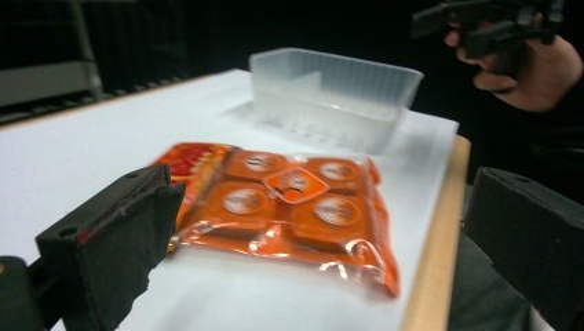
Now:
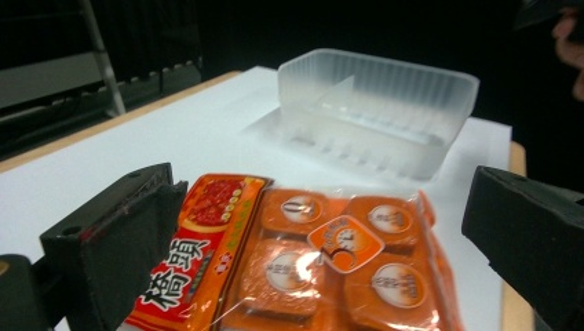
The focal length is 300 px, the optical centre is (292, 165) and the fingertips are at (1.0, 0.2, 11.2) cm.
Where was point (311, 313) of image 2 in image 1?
[261, 228]
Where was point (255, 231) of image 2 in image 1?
[219, 177]
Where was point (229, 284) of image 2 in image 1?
[192, 211]
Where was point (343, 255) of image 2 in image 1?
[293, 192]
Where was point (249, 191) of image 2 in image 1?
[218, 153]
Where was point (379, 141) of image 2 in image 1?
[336, 119]
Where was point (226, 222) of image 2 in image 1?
[195, 173]
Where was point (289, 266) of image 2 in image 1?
[246, 198]
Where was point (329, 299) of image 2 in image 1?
[277, 220]
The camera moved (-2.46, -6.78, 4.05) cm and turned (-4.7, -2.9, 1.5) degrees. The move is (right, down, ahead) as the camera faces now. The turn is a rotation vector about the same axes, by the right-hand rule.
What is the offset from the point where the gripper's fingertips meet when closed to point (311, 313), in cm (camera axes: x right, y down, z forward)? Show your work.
Match in image 1: (261, 228)
Lens distortion: small
Corrected for the turn = (261, 228) rotated by (4.7, 2.9, -1.5) degrees = (278, 203)
Disparity in y = 203 - 313 = -110 px
Pixels from centre = 203 - 165 = 38 px
Depth = (focal length · move down - pixels from centre · move ahead) / disparity = (300 · (-6.78) - 38 · 4.05) / (-110) = (-2034 - 153.9) / (-110) = -2187.9 / (-110) = 19.9 cm
Right of the camera = (x - centre x) · depth / focal length = (311 - 292) · 19.9 / 300 = 1.3 cm
Down from the camera = (y - centre y) · depth / focal length = (313 - 165) · 19.9 / 300 = 9.8 cm
From the fingertips = (right, down, depth) - fingertips = (1.3, 9.8, 19.9) - (1.0, 0.2, 11.2) = (0.3, 9.6, 8.7) cm
If I closed now, would that point be between the fingertips? no
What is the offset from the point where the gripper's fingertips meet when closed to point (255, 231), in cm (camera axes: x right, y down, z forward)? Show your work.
Match in image 1: (219, 177)
Lens distortion: small
Corrected for the turn = (219, 177) rotated by (4.7, 2.9, -1.5) degrees = (235, 154)
Disparity in y = 154 - 231 = -77 px
Pixels from centre = 154 - 165 = -11 px
Depth = (focal length · move down - pixels from centre · move ahead) / disparity = (300 · (-6.78) - (-11) · 4.05) / (-77) = (-2034 - (-44.55)) / (-77) = -1989.45 / (-77) = 25.8 cm
Right of the camera = (x - centre x) · depth / focal length = (255 - 292) · 25.8 / 300 = -3.2 cm
Down from the camera = (y - centre y) · depth / focal length = (231 - 165) · 25.8 / 300 = 5.7 cm
From the fingertips = (right, down, depth) - fingertips = (-3.2, 5.7, 25.8) - (1.0, 0.2, 11.2) = (-4.2, 5.5, 14.6) cm
If I closed now, would that point be between the fingertips? no
